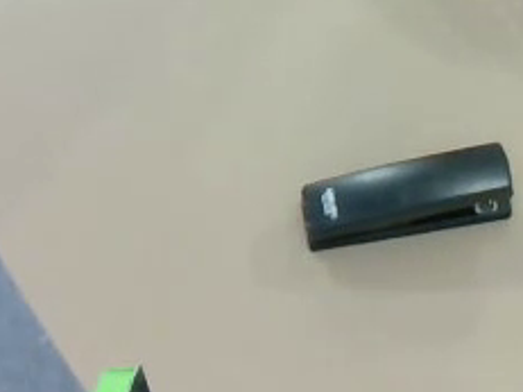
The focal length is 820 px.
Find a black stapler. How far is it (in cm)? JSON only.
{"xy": [458, 189], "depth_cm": 43.2}
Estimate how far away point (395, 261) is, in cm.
46.6
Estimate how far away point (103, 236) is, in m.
0.48
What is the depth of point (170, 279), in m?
0.47
